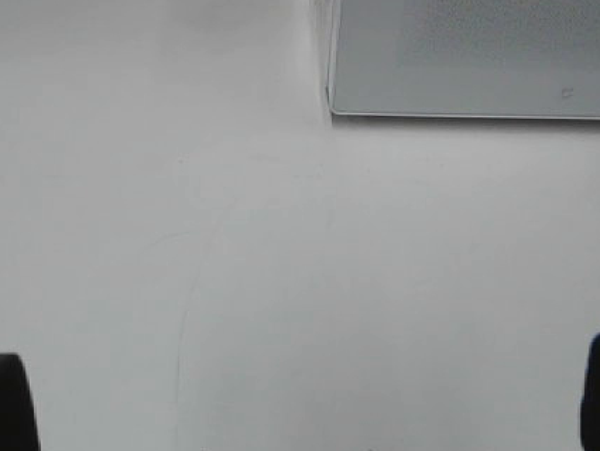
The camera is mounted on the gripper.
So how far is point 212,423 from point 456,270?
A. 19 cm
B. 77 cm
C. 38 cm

A.

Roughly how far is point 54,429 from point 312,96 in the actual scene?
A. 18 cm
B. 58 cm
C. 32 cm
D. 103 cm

C.

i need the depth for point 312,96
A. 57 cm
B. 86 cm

A.

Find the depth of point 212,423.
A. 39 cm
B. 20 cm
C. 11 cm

A.

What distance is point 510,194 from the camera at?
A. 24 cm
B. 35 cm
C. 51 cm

C.

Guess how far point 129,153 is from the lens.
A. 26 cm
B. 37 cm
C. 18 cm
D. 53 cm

D.

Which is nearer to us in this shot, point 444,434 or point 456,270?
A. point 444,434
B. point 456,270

A.

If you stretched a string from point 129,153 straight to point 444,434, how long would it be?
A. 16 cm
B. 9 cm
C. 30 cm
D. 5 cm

C.

